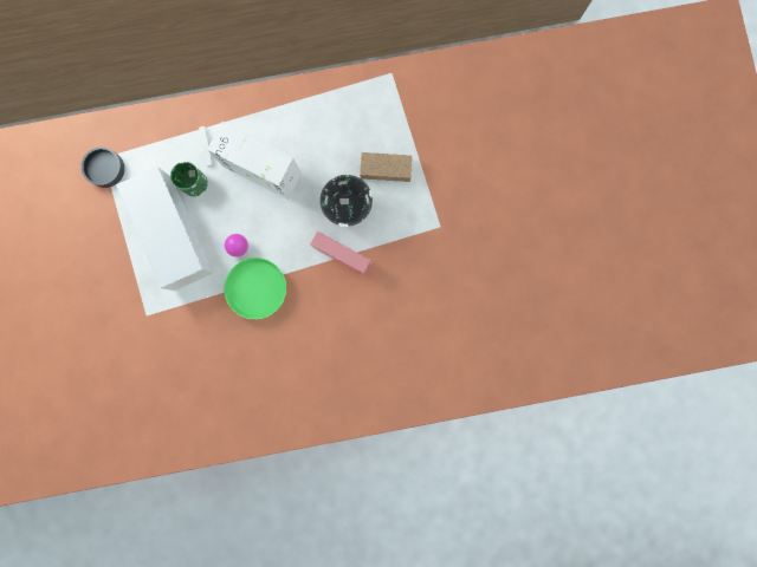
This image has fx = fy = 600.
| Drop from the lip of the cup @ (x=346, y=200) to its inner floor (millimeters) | 57 |
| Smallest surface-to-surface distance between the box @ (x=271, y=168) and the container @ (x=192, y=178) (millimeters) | 36 |
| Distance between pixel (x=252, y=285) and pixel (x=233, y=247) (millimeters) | 79 |
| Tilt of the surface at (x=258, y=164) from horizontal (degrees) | 0 |
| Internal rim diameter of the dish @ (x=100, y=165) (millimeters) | 63 |
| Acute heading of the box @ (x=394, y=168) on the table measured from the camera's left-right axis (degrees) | 4 |
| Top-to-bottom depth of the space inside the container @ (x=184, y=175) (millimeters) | 50 |
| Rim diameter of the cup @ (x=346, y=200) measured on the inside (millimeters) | 84 |
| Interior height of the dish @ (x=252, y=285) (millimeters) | 15 |
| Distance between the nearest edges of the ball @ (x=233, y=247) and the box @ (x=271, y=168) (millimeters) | 98 |
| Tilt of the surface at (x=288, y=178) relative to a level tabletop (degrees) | 89 |
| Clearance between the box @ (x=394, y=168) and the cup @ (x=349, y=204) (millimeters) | 22 |
